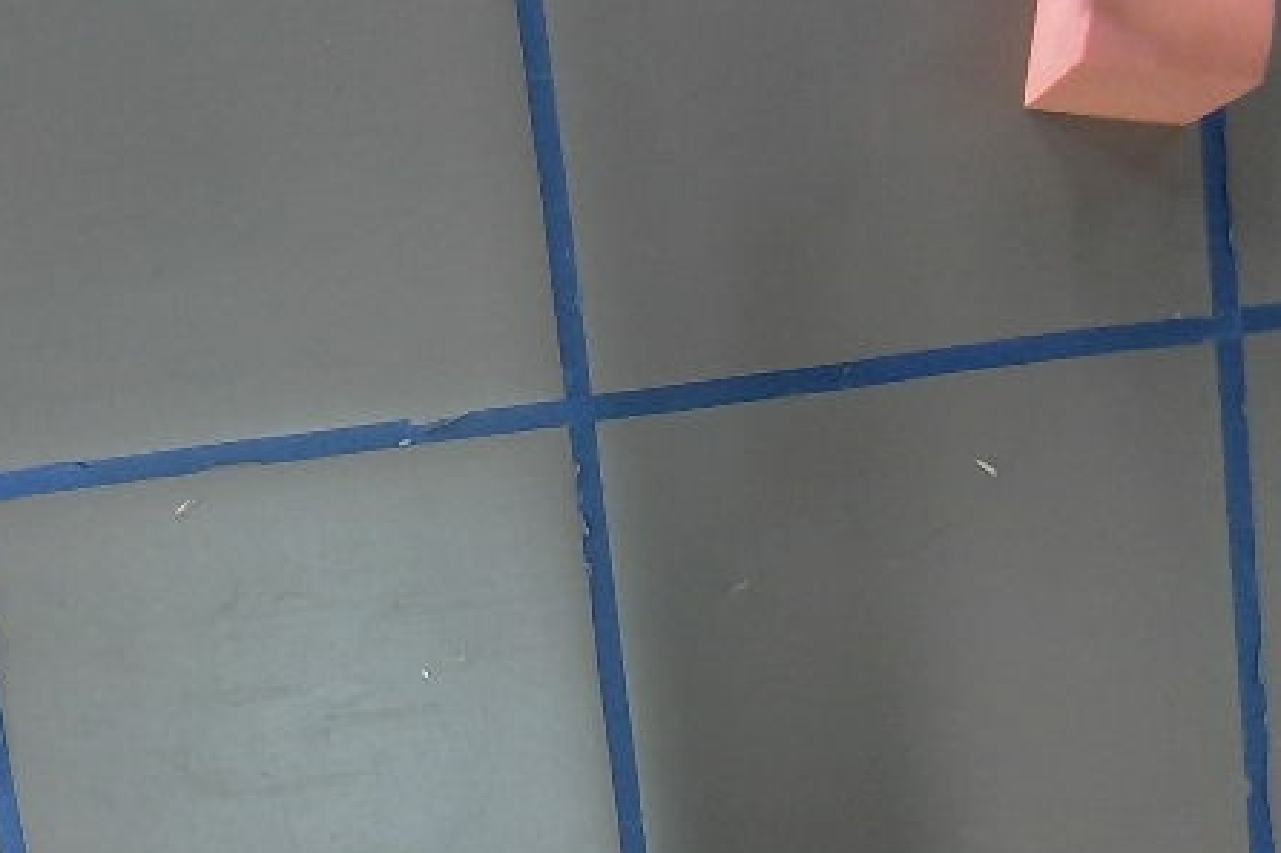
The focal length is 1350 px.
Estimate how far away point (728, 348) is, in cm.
49.3
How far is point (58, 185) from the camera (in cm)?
49.0
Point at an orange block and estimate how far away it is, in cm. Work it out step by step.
Location: (1156, 44)
Endpoints: (1035, 38), (1270, 38)
Span in the image = 1270 - 1035 = 235 px
Actual span ≈ 7.4 cm
Depth = focal length · actual span / span in the image = 1350 · 7.4 / 235 = 42.5 cm
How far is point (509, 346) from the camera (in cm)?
49.5
